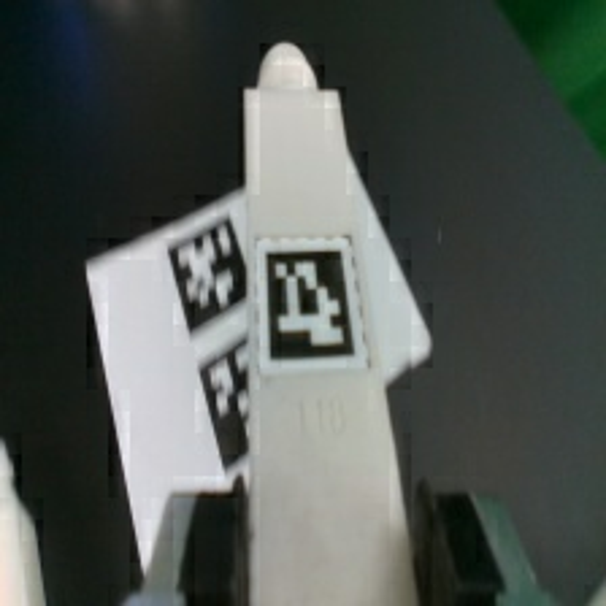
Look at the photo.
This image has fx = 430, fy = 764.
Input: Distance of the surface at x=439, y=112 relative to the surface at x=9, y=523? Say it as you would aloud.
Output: fifteen inches
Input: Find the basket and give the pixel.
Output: basket not found
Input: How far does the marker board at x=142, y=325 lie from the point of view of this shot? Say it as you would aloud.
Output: eleven inches
